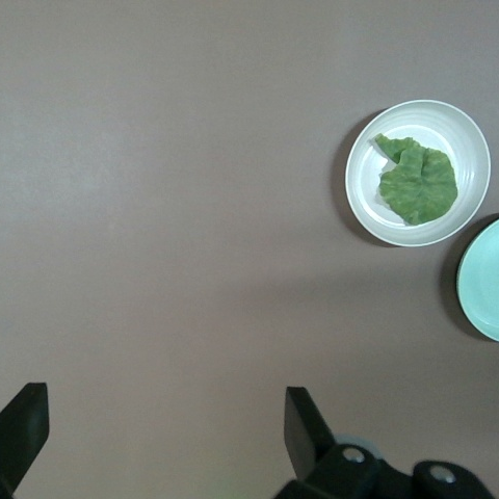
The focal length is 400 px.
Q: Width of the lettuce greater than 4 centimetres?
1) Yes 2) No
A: 1
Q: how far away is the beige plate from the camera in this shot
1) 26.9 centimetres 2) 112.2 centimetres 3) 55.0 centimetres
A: 3
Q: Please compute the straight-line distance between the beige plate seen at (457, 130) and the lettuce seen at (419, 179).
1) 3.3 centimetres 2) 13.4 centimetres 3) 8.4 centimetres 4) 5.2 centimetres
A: 3
